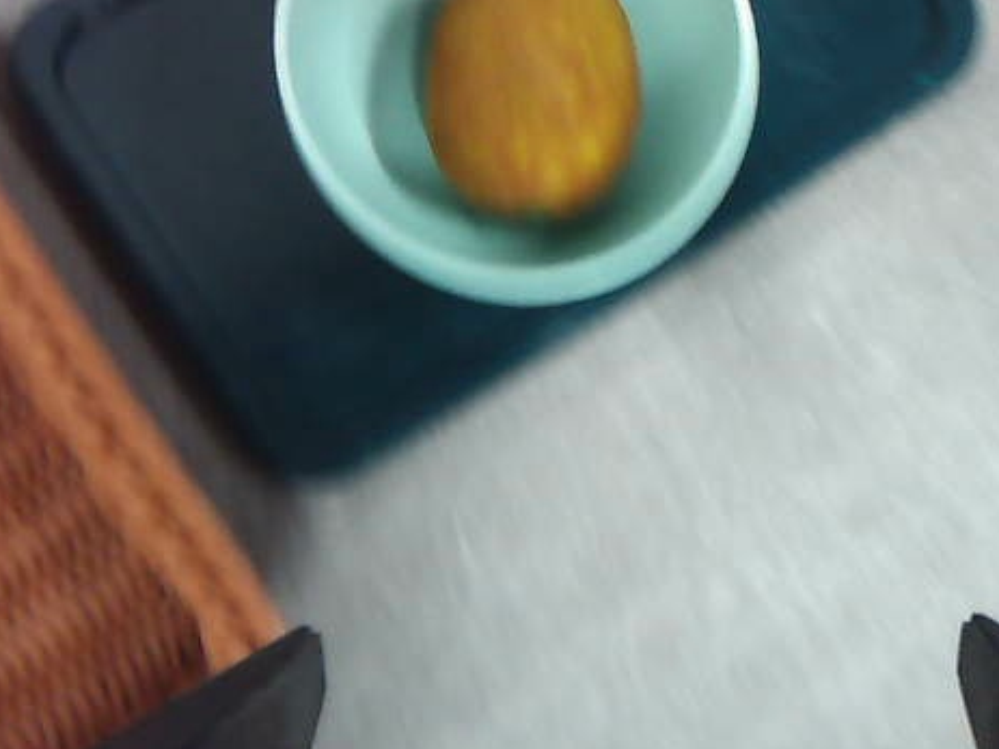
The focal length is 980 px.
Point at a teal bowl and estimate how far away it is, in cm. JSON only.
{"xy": [352, 24], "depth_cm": 26.8}
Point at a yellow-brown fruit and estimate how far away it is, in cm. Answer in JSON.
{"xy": [534, 87], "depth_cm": 26.3}
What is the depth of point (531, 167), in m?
0.266
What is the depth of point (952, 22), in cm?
32.0
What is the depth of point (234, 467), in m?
0.292
